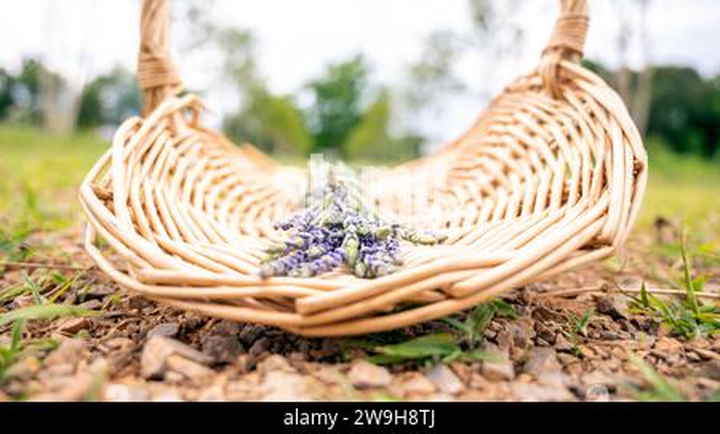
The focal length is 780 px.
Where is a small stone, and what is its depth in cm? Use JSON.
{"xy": [162, 354], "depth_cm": 47.6}
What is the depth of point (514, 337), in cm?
52.8
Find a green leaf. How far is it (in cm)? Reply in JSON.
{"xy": [423, 346], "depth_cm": 48.1}
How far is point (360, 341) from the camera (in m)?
0.499
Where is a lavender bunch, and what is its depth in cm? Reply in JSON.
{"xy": [340, 237], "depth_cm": 56.9}
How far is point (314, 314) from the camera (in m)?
0.445
